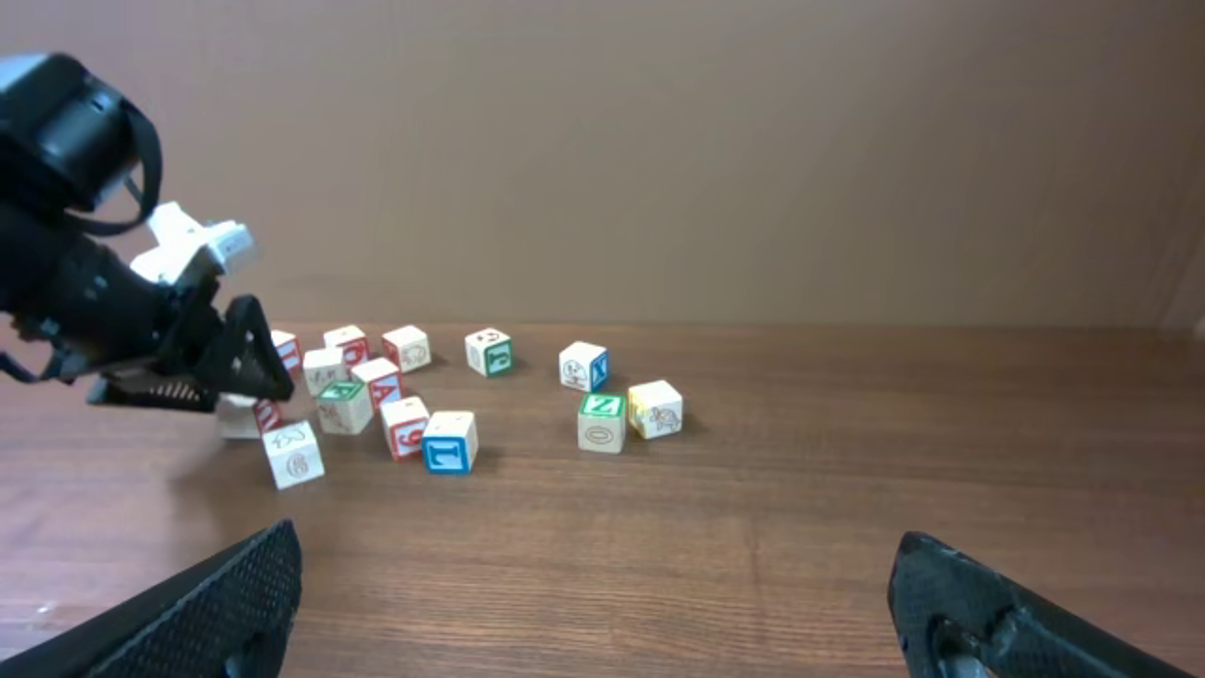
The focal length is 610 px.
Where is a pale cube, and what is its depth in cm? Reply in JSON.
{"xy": [654, 402], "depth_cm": 44.4}
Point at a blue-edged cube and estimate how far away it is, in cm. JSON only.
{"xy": [449, 435], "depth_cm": 40.9}
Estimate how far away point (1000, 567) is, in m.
0.334
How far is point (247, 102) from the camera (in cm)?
56.9
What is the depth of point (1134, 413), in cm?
46.9
